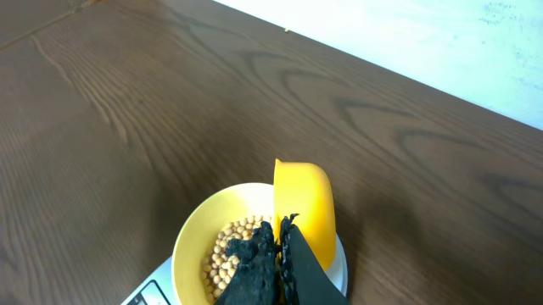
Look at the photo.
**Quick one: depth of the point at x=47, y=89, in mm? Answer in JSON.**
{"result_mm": 518}

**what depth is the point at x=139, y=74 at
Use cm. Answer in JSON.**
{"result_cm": 50.6}

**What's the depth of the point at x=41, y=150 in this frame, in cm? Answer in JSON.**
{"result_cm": 42.6}

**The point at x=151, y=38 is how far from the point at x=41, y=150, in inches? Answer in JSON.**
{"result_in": 11.8}

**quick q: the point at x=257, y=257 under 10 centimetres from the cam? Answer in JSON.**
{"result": true}

